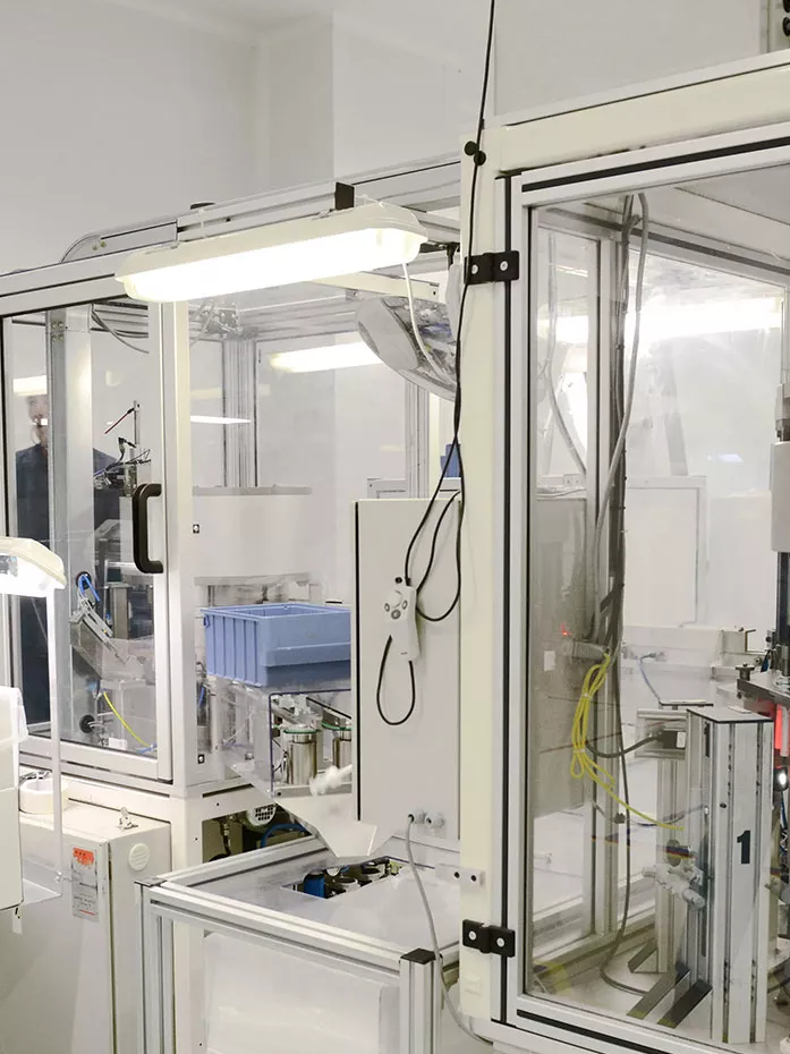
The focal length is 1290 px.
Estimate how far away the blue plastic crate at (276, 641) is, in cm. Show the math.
Endpoints: (205, 650), (351, 644)
Physical size ≈ 29.4 cm
Apparent size = sqrt((351 - 205)^2 + (650 - 644)^2) = 146 px
Distance from the camera = focal length * physical size / apparent size = 1290 * 29.4 / 146 = 259.8 cm
